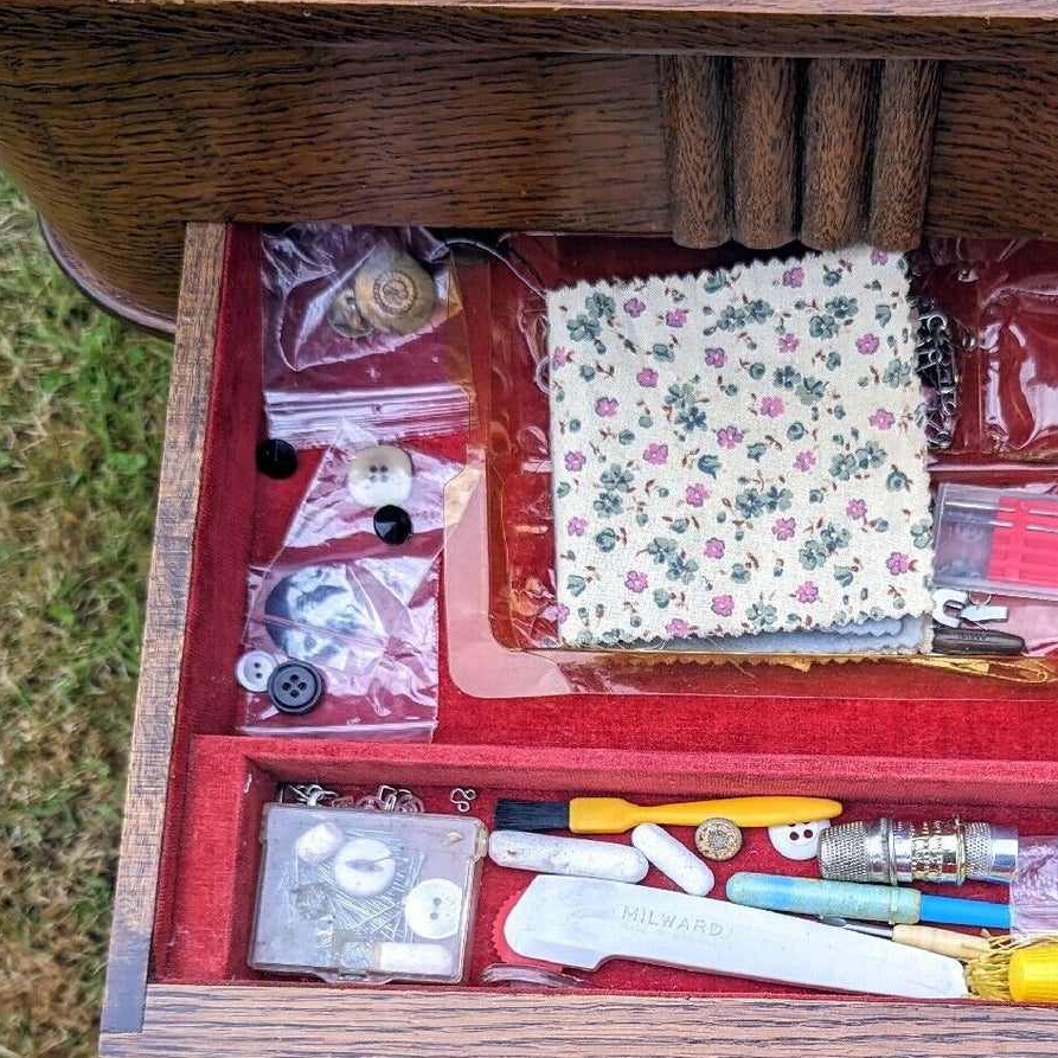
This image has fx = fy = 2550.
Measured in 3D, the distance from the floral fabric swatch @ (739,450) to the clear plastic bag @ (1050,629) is 10.5 cm.
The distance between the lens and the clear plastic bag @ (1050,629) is 74.9 cm.
